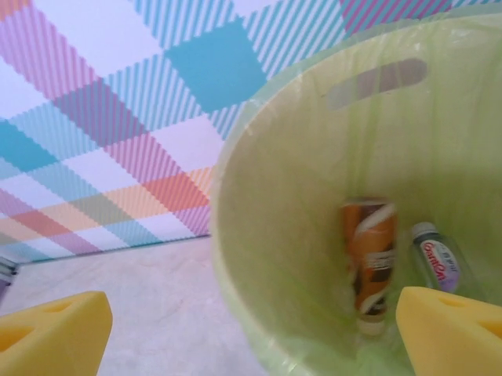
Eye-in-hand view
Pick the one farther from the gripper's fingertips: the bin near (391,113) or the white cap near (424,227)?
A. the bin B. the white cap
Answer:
B
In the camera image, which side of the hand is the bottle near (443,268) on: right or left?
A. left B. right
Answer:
B
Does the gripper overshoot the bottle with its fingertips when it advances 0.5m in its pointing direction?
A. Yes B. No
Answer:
A
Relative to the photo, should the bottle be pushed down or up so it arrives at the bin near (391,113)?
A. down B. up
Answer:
B
